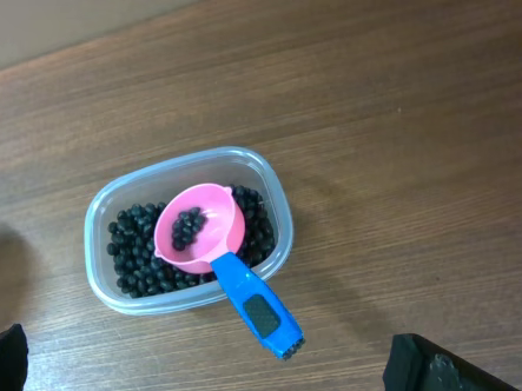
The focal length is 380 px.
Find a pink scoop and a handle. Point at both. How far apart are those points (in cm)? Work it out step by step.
Pink scoop: pixel (210, 196), depth ≈ 32.3 cm
Handle: pixel (270, 322), depth ≈ 22.7 cm
Difference across the image ≈ 8.7 cm
Depth difference = 32.3 − 22.7 = 9.6 cm
Distance = √(difference across the image² + depth difference²) = √(8.7² + 9.6²) = 13.0 cm
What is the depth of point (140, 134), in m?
0.435
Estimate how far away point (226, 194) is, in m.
0.305
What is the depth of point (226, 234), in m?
0.281
